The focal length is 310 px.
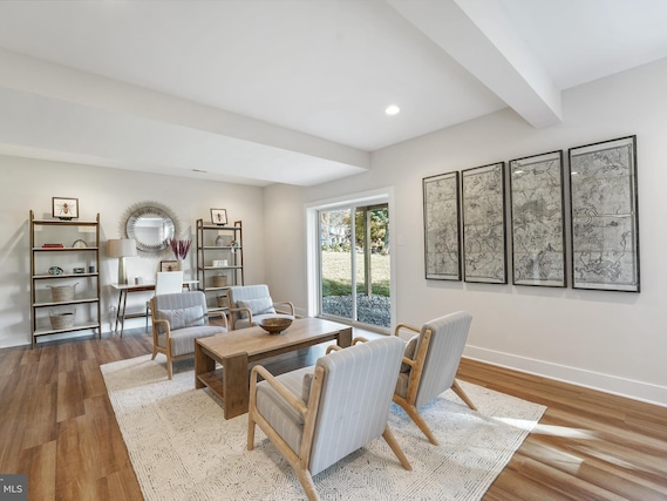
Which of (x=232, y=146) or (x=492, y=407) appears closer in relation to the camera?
(x=492, y=407)

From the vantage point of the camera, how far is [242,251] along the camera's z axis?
6.31 meters

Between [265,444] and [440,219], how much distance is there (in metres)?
2.97

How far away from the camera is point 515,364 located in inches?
130

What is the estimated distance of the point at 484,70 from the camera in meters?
2.13

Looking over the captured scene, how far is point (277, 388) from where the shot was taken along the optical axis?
1.65m

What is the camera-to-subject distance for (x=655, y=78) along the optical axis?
2.57 meters

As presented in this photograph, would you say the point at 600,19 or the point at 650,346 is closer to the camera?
the point at 600,19

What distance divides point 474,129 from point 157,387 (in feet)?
13.9

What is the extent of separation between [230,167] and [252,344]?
248cm

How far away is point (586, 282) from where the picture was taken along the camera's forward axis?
9.36 ft

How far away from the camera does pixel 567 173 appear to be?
9.60 feet

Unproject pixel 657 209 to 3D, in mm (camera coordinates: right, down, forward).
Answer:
(2558, -326, 2576)

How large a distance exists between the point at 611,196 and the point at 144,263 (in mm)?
6283

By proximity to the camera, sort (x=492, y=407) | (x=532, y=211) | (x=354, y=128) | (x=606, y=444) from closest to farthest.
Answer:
(x=606, y=444) < (x=492, y=407) < (x=532, y=211) < (x=354, y=128)

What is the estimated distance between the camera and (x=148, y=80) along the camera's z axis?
2499 mm

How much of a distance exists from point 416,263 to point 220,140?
9.05 feet

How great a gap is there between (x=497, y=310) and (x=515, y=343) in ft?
1.18

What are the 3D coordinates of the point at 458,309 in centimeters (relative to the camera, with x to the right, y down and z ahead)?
(146, 69, 372)

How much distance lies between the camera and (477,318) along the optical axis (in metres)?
3.58

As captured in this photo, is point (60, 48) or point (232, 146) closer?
point (60, 48)

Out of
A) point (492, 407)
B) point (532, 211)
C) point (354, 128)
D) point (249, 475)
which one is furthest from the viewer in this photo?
point (354, 128)

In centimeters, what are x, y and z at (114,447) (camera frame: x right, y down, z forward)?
(-145, 130, 199)
